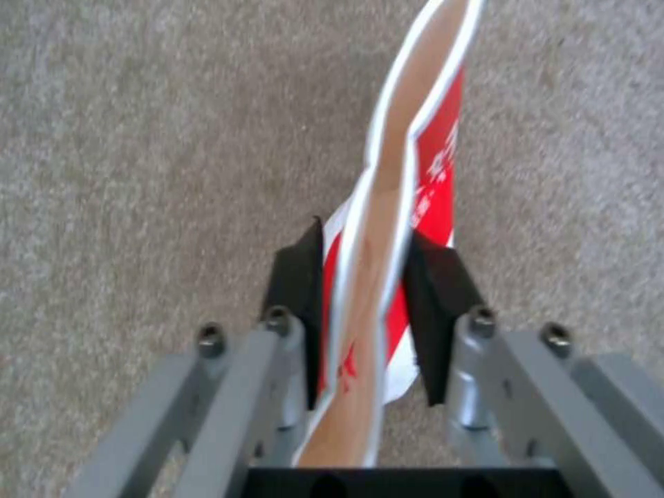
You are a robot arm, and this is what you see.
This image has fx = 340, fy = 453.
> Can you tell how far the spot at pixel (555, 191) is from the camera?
209 millimeters
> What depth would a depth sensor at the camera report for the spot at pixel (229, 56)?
223 millimeters
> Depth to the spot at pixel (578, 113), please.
216 millimeters
